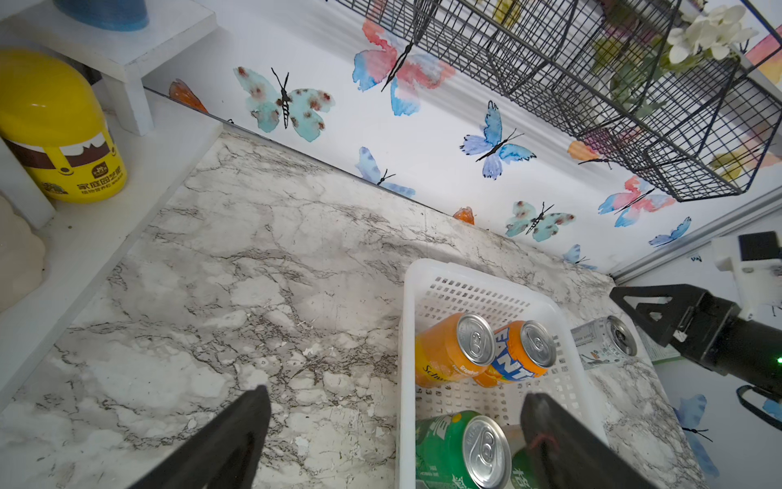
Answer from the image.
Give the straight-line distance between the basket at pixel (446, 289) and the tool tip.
The basket at pixel (446, 289) is 28.3cm away.
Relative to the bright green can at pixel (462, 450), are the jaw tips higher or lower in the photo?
In the photo, the jaw tips appear higher than the bright green can at pixel (462, 450).
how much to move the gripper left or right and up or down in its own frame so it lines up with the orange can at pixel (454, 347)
Move 6.2cm right and 12.4cm down.
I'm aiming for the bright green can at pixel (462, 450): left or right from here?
From what I can see, right.
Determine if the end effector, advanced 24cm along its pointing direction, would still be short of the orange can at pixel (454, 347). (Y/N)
N.
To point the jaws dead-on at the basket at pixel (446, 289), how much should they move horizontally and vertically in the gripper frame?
It's 7.0cm right and 12.5cm down.
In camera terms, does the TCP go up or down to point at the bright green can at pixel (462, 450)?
I'd say down.
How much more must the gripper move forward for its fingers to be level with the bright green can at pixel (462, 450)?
I'd say 7.2cm.
